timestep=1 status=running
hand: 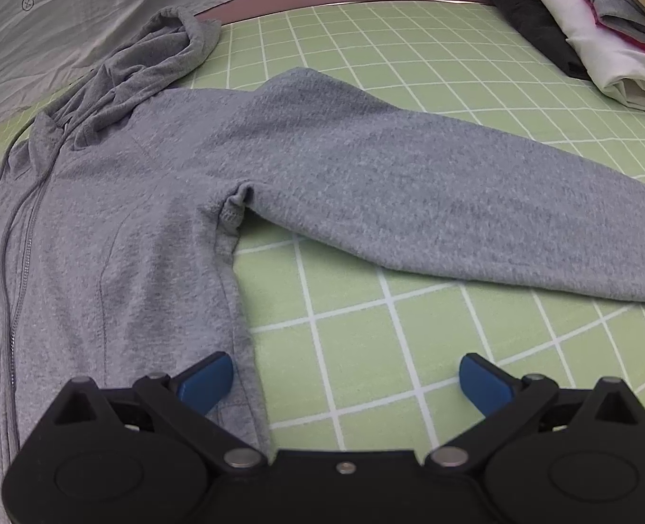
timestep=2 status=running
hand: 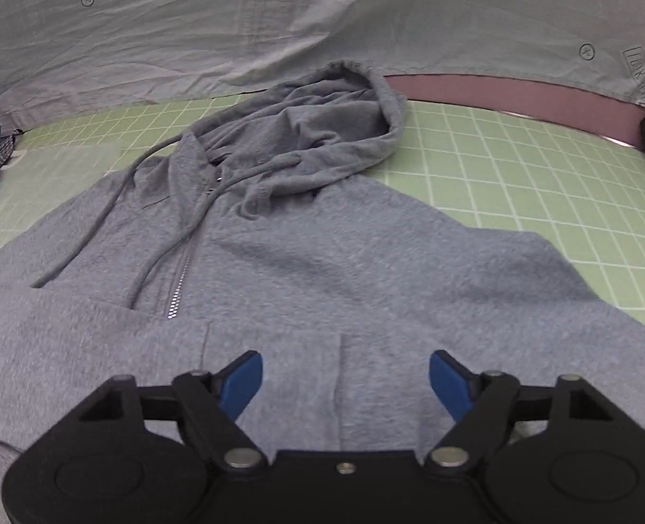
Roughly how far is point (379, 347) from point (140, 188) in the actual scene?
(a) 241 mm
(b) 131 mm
a
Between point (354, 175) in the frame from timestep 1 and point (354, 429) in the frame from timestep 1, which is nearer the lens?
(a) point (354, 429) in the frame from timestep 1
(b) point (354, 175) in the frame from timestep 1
a
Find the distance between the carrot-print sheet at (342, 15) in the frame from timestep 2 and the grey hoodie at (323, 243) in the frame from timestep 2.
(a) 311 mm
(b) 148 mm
a
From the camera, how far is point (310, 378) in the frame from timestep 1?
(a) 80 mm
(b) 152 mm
b
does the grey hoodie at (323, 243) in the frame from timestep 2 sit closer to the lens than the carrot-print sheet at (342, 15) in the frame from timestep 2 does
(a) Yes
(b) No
a
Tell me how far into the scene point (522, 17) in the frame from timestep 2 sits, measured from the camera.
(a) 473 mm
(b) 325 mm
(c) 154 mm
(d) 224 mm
b
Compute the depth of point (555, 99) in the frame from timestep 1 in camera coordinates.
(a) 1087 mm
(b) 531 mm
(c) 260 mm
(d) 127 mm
c
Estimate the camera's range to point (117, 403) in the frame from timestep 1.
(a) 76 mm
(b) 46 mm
a
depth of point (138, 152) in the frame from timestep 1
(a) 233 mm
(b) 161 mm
a
